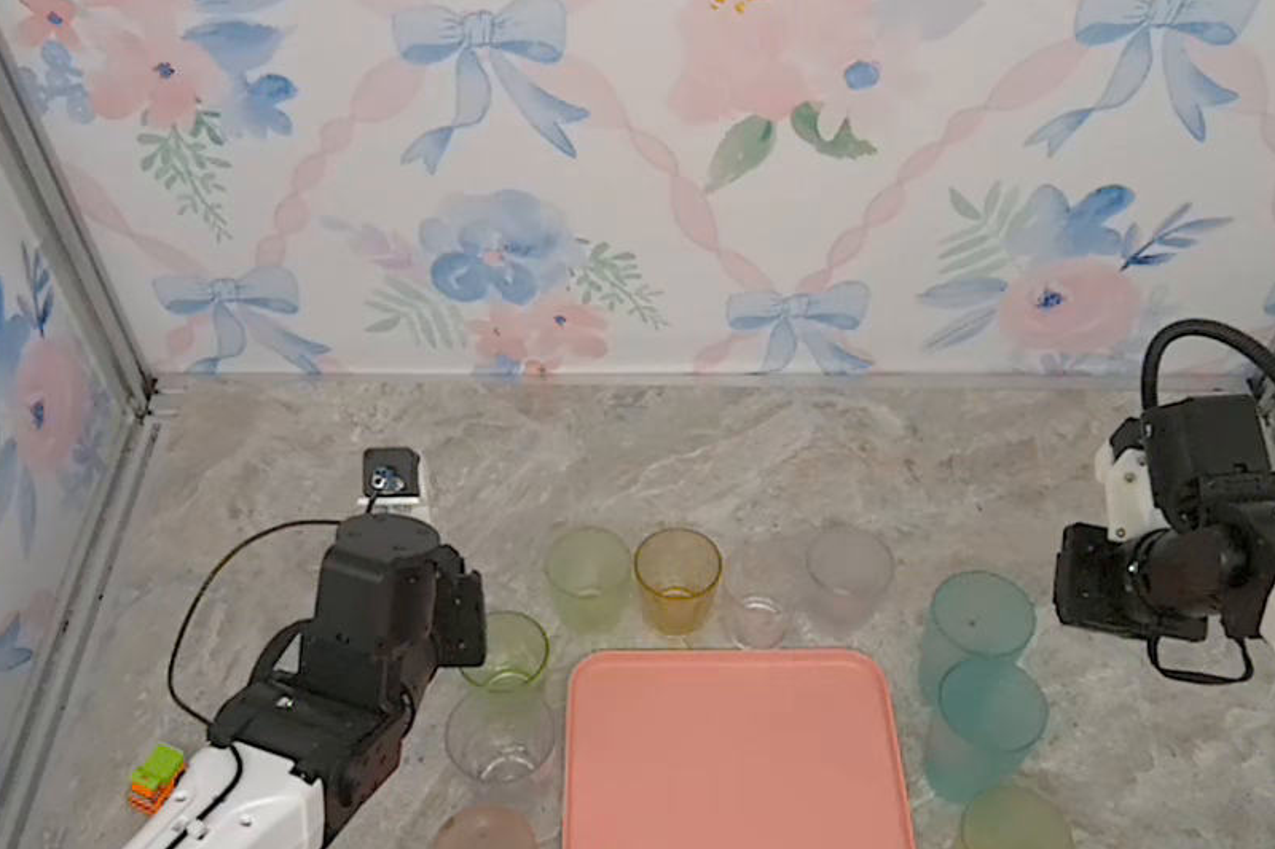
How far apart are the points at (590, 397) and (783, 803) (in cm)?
49.2
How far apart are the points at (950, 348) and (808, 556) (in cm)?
38.2
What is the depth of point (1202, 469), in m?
0.691
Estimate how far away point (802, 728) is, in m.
0.977
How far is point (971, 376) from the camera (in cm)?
129.2
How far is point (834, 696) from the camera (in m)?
1.002
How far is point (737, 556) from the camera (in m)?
1.014
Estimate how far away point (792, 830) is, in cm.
92.4
